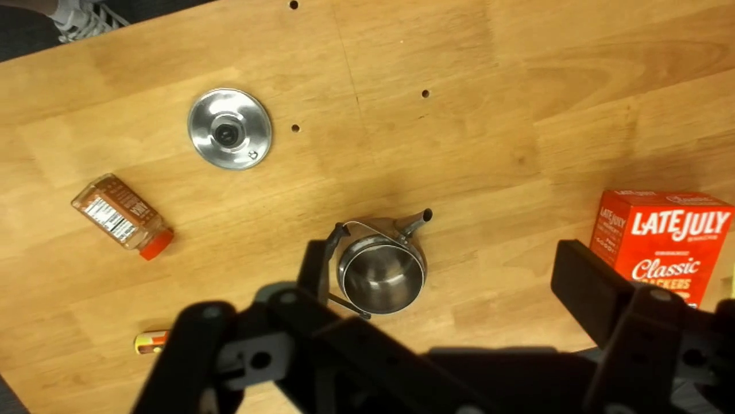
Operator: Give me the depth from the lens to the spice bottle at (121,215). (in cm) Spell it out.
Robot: forty-nine centimetres
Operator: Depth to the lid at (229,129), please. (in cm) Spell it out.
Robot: forty-seven centimetres
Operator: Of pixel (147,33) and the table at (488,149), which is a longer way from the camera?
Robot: the table at (488,149)
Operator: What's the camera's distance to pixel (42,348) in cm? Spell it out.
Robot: sixty centimetres
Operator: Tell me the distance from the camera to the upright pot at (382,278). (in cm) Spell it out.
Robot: fifty-four centimetres
